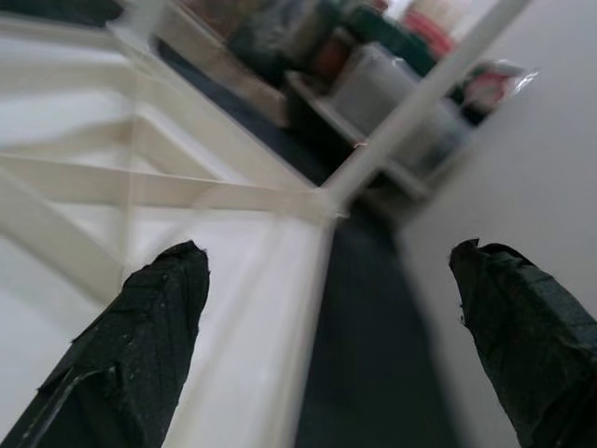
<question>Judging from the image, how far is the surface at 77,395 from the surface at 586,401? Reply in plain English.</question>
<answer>Close to 0.080 metres.</answer>
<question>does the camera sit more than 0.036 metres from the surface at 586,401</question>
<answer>Yes.</answer>
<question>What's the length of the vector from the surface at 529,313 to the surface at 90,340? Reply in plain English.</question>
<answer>0.081 metres</answer>
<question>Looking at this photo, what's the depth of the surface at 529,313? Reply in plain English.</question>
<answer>Looks like 0.073 metres.</answer>
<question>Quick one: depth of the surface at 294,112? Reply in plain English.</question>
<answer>It's about 0.789 metres away.</answer>
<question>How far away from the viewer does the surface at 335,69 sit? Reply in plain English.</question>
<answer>Looks like 0.850 metres.</answer>
